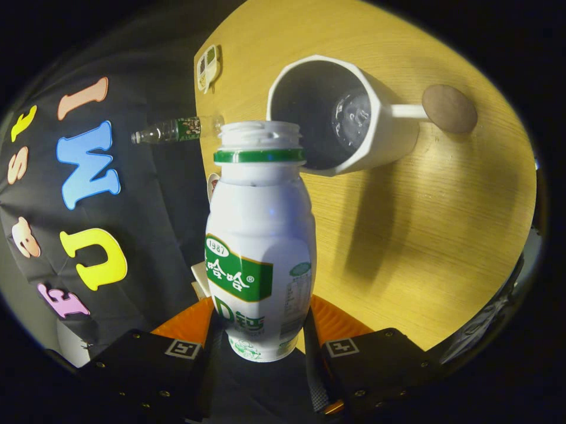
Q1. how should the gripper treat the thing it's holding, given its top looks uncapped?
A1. Keep it upright and grip it gently so nothing spills and the sides don't get crushed.

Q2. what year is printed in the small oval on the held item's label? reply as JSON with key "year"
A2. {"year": 1987}

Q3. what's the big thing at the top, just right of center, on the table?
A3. a white container with a handle

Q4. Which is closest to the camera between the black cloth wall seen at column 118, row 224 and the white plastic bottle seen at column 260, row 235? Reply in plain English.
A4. Of the black cloth wall seen at column 118, row 224 and the white plastic bottle seen at column 260, row 235, the camera is closer to the white plastic bottle.

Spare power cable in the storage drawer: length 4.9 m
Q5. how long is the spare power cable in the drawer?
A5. The spare power cable is 4.9 m long.

